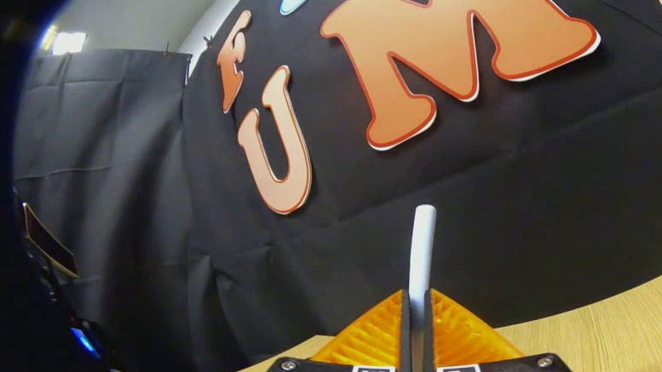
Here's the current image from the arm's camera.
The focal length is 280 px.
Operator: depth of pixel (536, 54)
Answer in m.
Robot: 0.196 metres
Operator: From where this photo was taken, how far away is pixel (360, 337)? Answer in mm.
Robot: 98 millimetres
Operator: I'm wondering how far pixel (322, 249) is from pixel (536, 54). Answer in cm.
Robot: 48.3 centimetres
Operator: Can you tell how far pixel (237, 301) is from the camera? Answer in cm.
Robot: 75.6 centimetres
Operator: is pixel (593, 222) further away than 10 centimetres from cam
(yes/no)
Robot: yes
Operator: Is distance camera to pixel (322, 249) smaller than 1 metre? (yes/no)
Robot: yes
